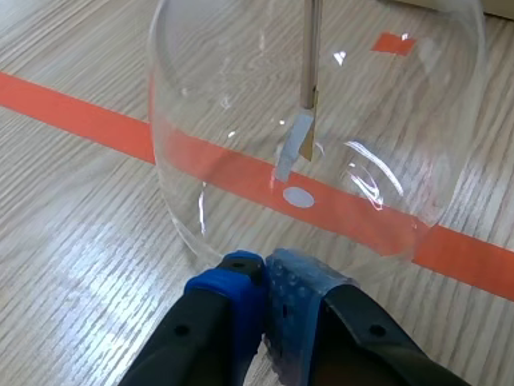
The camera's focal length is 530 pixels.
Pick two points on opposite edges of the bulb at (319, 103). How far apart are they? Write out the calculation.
Physical span ~ 14.2 cm
Opposite edges: (151, 103), (478, 103)
Span in pixels = 478 - 151 = 327 px
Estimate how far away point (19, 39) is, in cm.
27.7
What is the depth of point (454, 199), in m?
0.193
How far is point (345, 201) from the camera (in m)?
0.191
